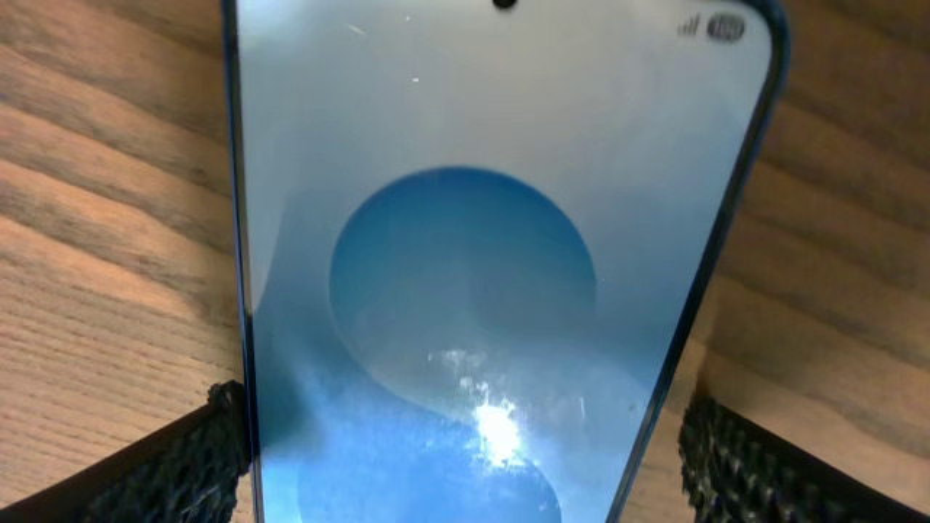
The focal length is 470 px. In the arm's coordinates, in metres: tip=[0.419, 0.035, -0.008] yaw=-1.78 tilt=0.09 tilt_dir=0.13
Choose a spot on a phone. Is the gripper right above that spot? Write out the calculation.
Phone: pixel (496, 146)
Spot straight below the gripper: (463, 429)
Gap right in the picture: about 0.004 m
Gap up in the picture: about 0.056 m
Picture right, in the arm's axes = (cos(yaw), sin(yaw)) = (cos(-1.78), sin(-1.78)) = (-0.208, -0.978)
Picture up, in the arm's axes = (-sin(yaw), cos(yaw)) = (0.978, -0.208)
Move = gap right * picture right + gap up * picture up = 0.004 * (-0.208, -0.978) + 0.056 * (0.978, -0.208) = (0.054, -0.016) m
Target = tip + move = (0.419, 0.035) + (0.054, -0.016) = (0.473, 0.019) m
Length of the move = sqrt(0.054^2 + (-0.016)^2) = 0.056 m
Lined up (within 0.02 m)? 0.056 >= 0.02, so no
